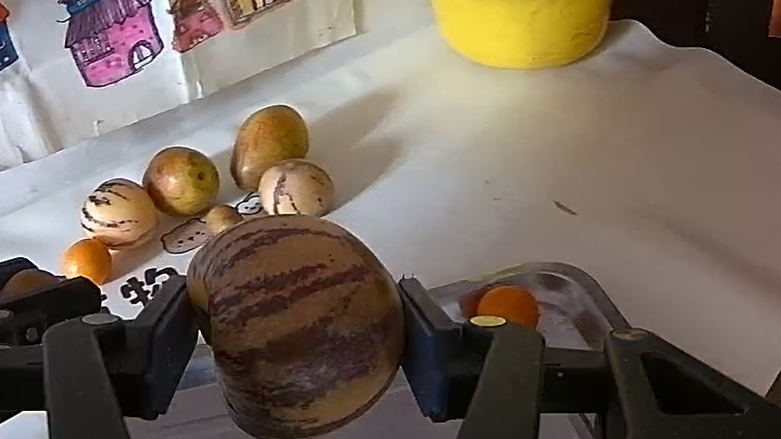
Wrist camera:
1. Cutting a taut straight cable from the camera to each object, which object, the striped melon-like fruit @ (299, 305) or the orange @ (84, 258), gets the longer cable?
the orange
2. Would a depth camera at this viewpoint give the striped melon-like fruit @ (299, 305) a lesser depth reading than the orange @ (84, 258)?
yes
3. An arrow in the image starts at the striped melon-like fruit @ (299, 305) and ends at the orange @ (84, 258). Ignoring vertical movement, which way does it point, left or right?
left
4. If a scanner swept across the photo starting from its right edge, which would it reach first, the orange @ (84, 258) or the striped melon-like fruit @ (299, 305)?
the striped melon-like fruit
